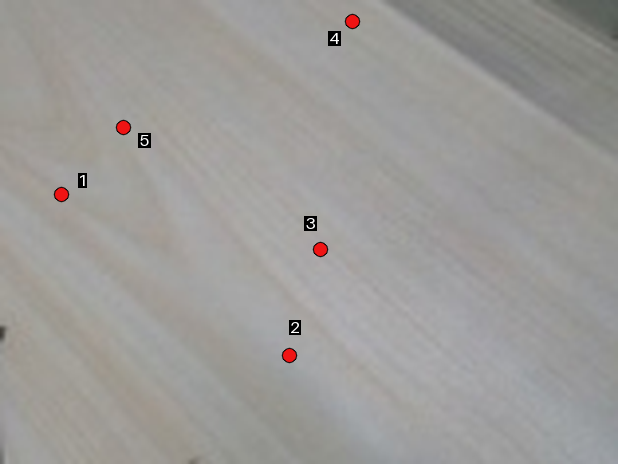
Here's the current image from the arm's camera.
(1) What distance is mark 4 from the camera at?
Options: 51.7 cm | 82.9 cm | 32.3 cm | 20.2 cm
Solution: 20.2 cm
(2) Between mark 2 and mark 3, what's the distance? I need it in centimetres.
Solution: 2.3 cm
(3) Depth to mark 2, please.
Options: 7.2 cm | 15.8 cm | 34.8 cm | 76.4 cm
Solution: 15.8 cm
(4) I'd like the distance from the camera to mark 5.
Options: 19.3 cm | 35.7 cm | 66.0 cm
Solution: 19.3 cm
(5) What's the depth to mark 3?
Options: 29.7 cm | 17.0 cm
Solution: 17.0 cm
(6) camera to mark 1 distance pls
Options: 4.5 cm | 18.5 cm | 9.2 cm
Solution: 18.5 cm
